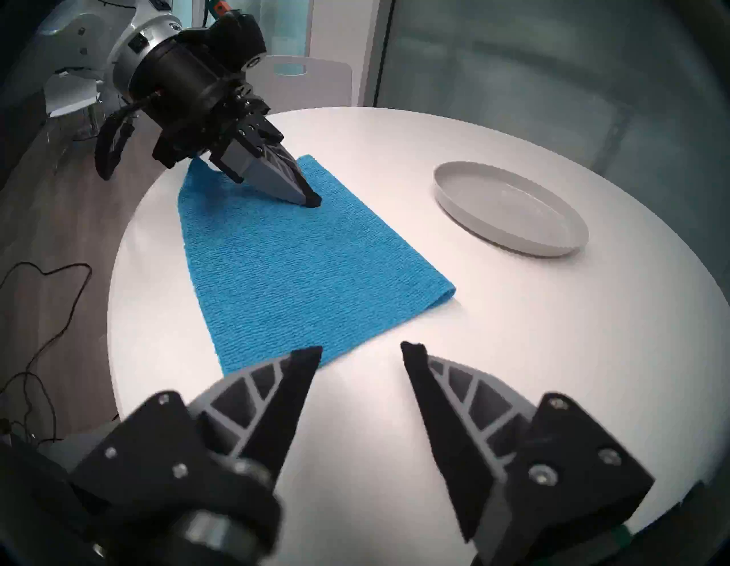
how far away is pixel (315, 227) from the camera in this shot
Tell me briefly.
About 22.8 cm.
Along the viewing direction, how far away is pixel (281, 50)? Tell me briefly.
164.2 cm.
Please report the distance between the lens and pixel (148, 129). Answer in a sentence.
Its depth is about 236.8 cm.
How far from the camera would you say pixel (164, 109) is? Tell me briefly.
Roughly 17.8 cm from the viewpoint.
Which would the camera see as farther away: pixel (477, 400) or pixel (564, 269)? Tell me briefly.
pixel (564, 269)
